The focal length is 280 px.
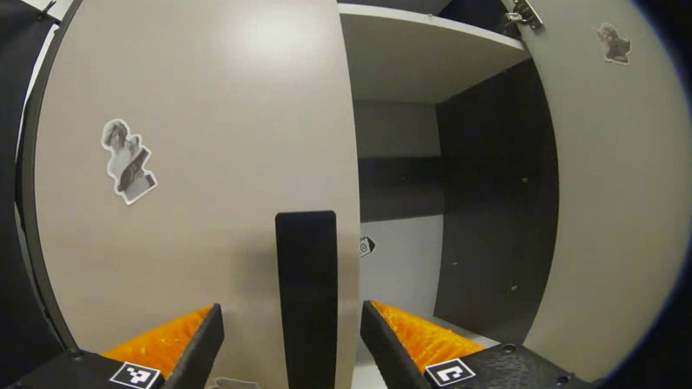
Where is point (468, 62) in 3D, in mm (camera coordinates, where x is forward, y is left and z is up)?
(291, -163, 183)

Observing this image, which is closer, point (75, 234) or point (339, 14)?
point (75, 234)

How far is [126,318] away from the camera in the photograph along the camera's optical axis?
0.456ft

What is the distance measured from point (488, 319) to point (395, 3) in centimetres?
57.9

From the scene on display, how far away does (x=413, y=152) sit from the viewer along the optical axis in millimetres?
493

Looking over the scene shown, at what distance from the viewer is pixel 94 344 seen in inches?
5.04

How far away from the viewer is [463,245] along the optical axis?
44.0cm

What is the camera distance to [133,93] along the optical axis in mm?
136

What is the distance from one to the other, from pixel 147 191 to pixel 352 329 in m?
0.18

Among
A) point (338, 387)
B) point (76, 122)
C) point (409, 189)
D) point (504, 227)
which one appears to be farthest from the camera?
point (409, 189)

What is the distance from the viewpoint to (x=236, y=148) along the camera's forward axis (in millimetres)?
159

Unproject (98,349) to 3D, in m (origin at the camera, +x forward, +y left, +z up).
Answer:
(0.129, 0.202, -0.160)

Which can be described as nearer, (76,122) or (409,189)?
(76,122)

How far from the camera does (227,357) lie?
0.527ft

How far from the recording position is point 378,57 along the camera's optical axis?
0.930 feet

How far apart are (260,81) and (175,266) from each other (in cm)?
15.0

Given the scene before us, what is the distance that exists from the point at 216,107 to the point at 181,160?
0.04 meters

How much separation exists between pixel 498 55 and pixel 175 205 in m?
0.37

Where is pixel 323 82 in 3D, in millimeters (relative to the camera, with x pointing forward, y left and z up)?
(172, 13, 85)

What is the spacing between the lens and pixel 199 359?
9.2 centimetres

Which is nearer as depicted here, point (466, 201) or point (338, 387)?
point (338, 387)

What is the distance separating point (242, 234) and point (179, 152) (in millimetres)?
72

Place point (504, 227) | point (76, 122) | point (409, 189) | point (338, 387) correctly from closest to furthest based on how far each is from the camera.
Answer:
point (76, 122)
point (338, 387)
point (504, 227)
point (409, 189)
